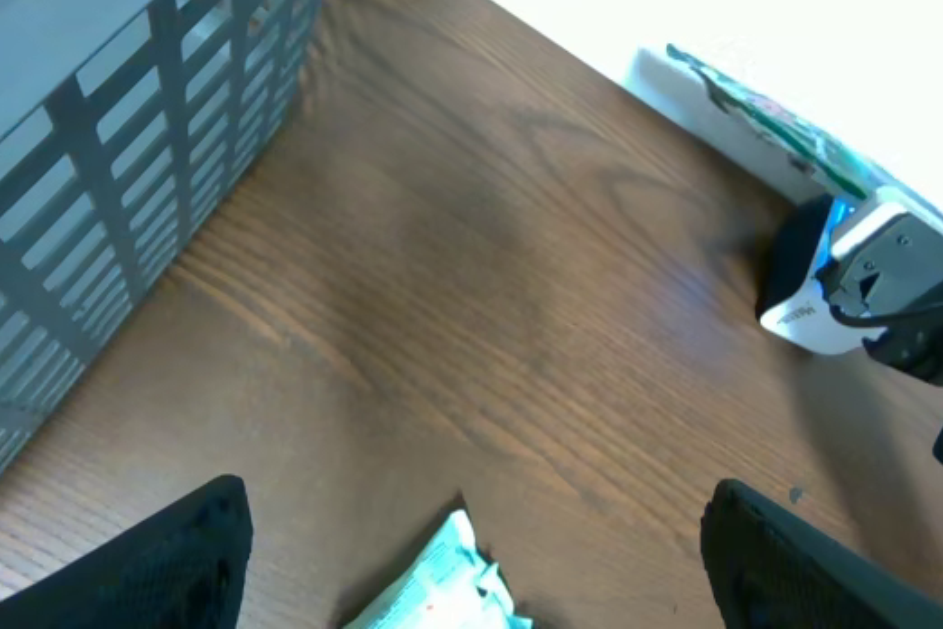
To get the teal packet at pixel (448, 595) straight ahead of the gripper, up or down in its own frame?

It's down in the gripper's frame.

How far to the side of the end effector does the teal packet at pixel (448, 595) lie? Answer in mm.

It comes to 12 mm left.

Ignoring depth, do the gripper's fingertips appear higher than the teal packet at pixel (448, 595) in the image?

Yes.

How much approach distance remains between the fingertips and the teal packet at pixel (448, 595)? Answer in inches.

Still 6.0 in.

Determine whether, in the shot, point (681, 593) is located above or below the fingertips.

In the shot, point (681, 593) is below the fingertips.

